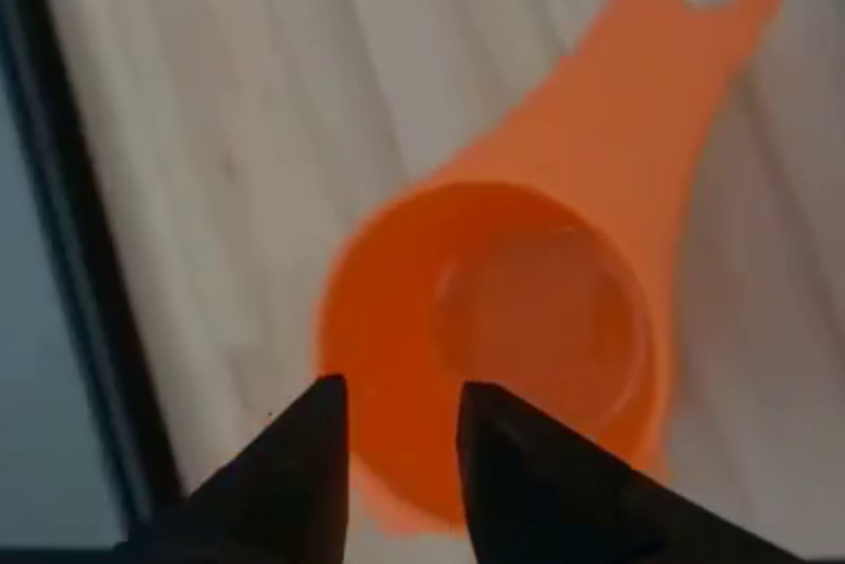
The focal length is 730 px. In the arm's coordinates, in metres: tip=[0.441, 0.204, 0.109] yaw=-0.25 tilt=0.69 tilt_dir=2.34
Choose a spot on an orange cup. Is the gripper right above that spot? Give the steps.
Orange cup: at (511, 362)
Going straight down, the gripper lands at: (614, 354)
Gap right in the image ≈ -0.029 m
Gap up in the image ≈ -0.003 m
Image right, in the arm's axes = (cos(yaw), sin(yaw)) = (cos(-0.25), sin(-0.25)) = (0.969, -0.247)
Image up, in the arm's axes = (-sin(yaw), cos(yaw)) = (0.247, 0.969)
Move = gap right × image right + gap up × image up = -0.029 × (0.969, -0.247) + (-0.003) × (0.247, 0.969) = (-0.029, 0.004) m
Target = tip + move = (0.441, 0.204) + (-0.029, 0.004) = (0.412, 0.208) m
Length of the move = √((-0.029)² + 0.004²) = 0.029 m
Lined up (within 0.02 m)? 0.029 ≥ 0.02, so no
